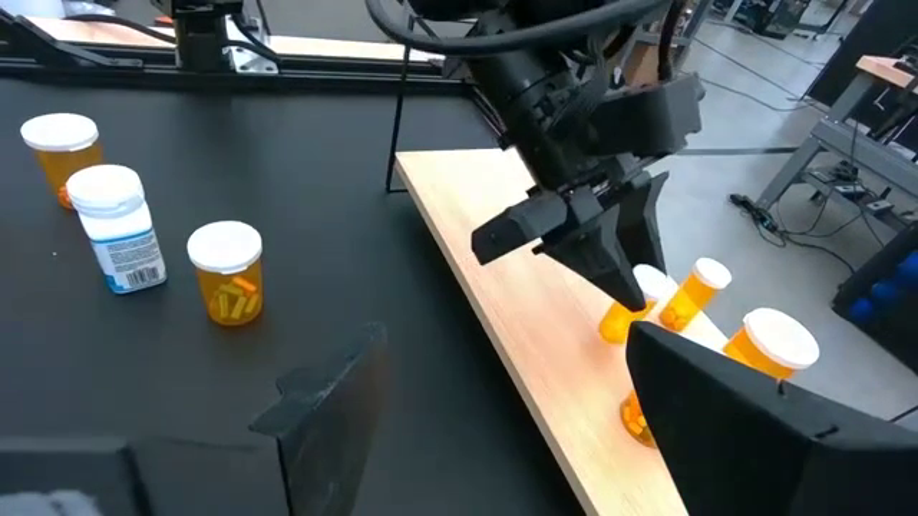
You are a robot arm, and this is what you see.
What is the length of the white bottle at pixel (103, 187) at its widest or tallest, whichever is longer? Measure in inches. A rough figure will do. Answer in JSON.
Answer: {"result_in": 4}
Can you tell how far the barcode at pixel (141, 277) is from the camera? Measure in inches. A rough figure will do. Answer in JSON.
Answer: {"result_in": 13}
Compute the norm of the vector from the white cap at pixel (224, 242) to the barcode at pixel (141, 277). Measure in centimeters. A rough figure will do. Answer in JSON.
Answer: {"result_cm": 8}
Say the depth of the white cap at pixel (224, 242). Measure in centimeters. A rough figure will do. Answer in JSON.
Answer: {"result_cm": 31}
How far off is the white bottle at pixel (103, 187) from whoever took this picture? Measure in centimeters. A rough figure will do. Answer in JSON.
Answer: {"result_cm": 30}
